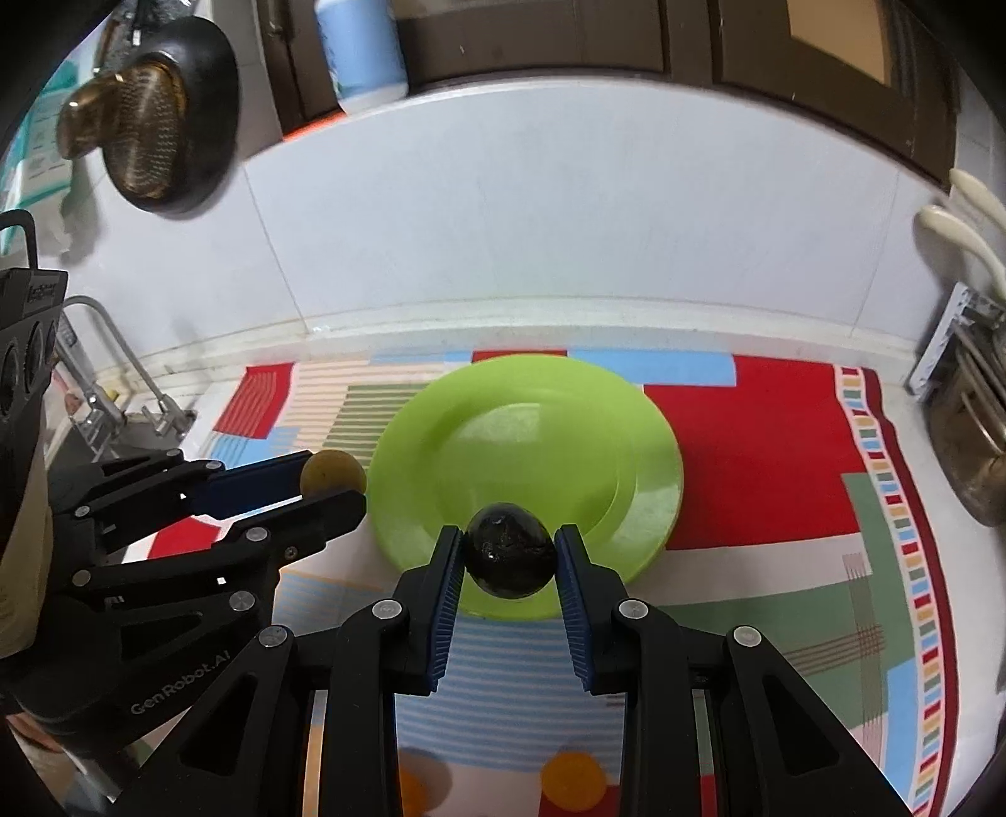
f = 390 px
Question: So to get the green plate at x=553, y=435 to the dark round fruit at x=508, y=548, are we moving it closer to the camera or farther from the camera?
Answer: closer

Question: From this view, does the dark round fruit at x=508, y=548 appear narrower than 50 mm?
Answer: yes

